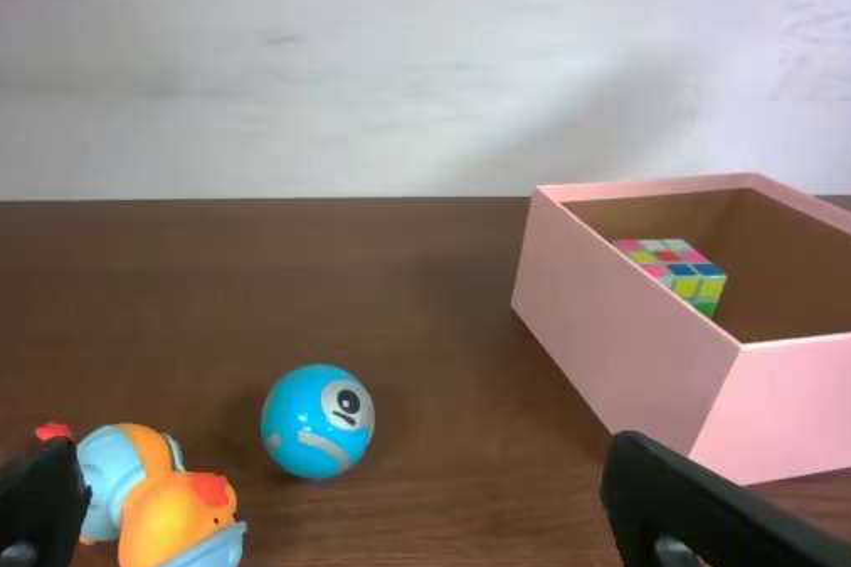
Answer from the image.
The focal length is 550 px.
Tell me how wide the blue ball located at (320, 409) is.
Somewhere near 5.5 centimeters.
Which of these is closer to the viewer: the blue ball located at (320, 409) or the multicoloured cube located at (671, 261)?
The nearer one is the blue ball.
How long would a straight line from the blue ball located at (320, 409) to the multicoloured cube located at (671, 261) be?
About 27.9 centimeters.
